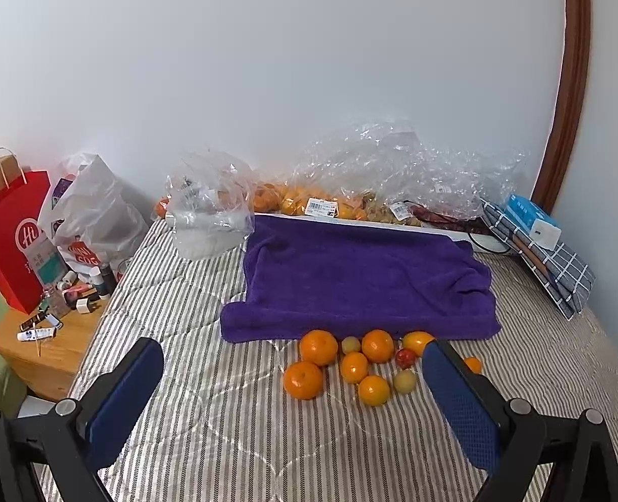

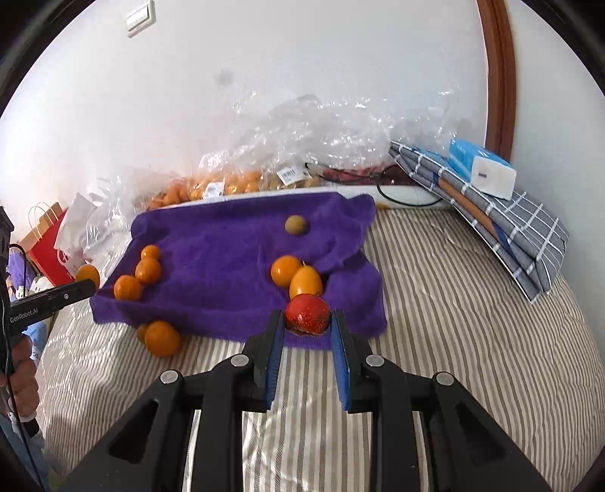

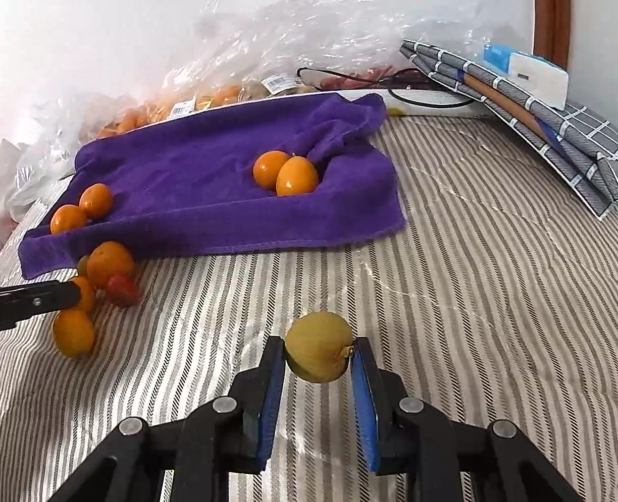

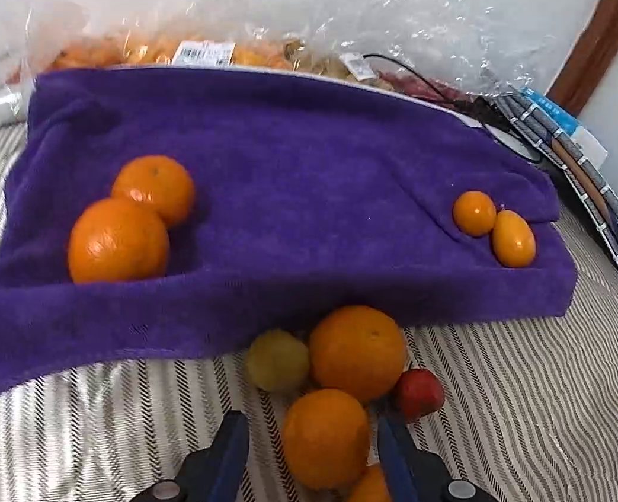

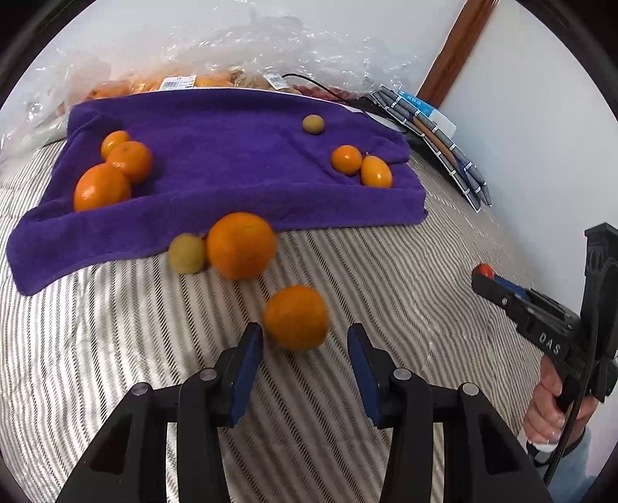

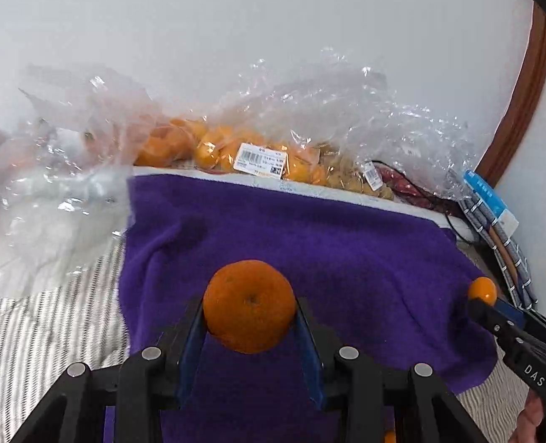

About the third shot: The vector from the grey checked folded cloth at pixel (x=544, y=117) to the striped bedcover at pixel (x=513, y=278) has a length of 170mm.
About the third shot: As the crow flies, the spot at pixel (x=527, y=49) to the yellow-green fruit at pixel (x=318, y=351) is 660mm.
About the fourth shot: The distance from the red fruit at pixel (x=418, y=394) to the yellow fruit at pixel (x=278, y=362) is 58mm.
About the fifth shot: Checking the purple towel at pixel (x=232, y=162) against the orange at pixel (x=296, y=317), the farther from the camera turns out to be the purple towel.
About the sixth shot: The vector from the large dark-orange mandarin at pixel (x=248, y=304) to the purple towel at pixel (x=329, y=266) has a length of 155mm.
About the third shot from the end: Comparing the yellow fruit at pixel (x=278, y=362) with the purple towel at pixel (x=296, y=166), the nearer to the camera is the yellow fruit.
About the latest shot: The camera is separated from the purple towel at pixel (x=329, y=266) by 239mm.
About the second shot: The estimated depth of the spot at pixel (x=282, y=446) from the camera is 134mm.
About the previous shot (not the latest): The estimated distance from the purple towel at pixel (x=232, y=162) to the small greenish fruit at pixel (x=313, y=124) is 129mm.
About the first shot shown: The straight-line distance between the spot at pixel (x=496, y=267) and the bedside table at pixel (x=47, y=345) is 940mm.
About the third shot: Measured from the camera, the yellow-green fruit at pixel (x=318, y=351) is 109mm away.
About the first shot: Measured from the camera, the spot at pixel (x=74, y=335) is 492mm away.
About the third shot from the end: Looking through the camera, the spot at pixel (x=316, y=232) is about 201mm away.
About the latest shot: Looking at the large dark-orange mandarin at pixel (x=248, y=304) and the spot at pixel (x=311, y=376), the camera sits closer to the spot at pixel (x=311, y=376).
